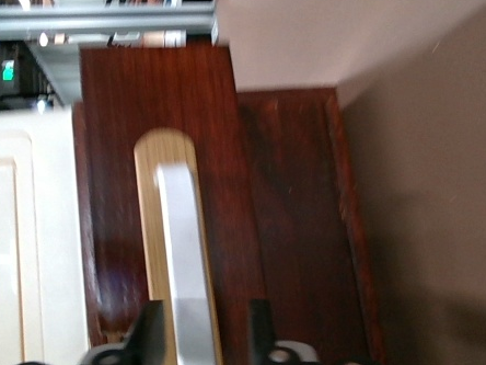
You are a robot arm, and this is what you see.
Q: How much more must the gripper move forward for its fingers to be level with the white handle at column 184, row 258?
A: 1.2 centimeters
Q: To line the hand up with the white handle at column 184, row 258, how far left or right, and how far up or down?
A: 0.7 centimeters to the left, 1.3 centimeters up
